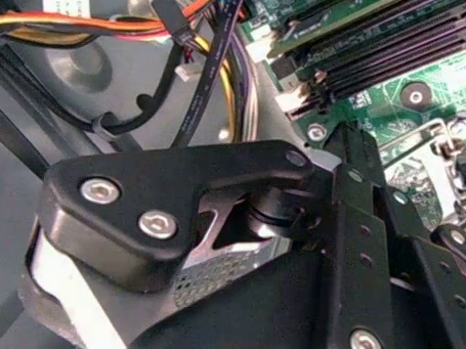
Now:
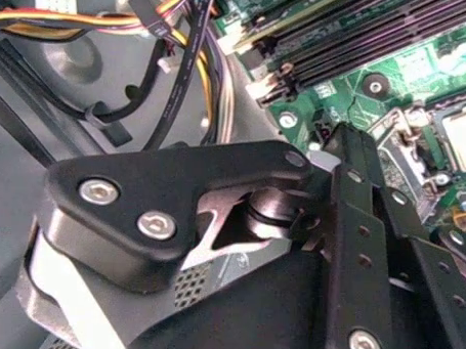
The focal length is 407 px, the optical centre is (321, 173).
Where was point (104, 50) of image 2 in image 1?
[115, 57]
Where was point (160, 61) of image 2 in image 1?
[177, 69]
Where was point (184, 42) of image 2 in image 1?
[207, 48]
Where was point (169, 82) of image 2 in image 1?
[188, 92]
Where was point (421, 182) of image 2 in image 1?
[458, 198]
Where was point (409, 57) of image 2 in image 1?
[455, 65]
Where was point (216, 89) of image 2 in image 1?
[240, 99]
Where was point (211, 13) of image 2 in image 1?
[239, 17]
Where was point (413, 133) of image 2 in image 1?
[455, 147]
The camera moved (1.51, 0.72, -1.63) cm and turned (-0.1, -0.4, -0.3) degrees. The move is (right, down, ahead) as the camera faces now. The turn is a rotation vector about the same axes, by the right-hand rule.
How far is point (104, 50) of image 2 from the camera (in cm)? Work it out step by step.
Match in image 1: (115, 57)
Lens distortion: small
Without the rotation = (115, 57) rotated by (0.1, 0.4, 0.3) degrees = (119, 56)
Disparity in x = 119 - 104 = 15 px
Pixels from centre = 119 - 321 = -202 px
Depth = (focal length * move right - pixels from centre * move ahead) / disparity = (407 * 1.51 - (-202) * (-1.63)) / 15 = (614.57 - 329.26) / 15 = 285.31 / 15 = 19.0 cm
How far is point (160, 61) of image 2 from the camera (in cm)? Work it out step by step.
Match in image 1: (177, 69)
Lens distortion: small
Without the rotation = (177, 69) rotated by (0.1, 0.4, 0.3) degrees = (181, 68)
Disparity in x = 181 - 160 = 21 px
Pixels from centre = 181 - 321 = -140 px
Depth = (focal length * move right - pixels from centre * move ahead) / disparity = (407 * 1.51 - (-140) * (-1.63)) / 21 = (614.57 - 228.2) / 21 = 386.37 / 21 = 18.4 cm
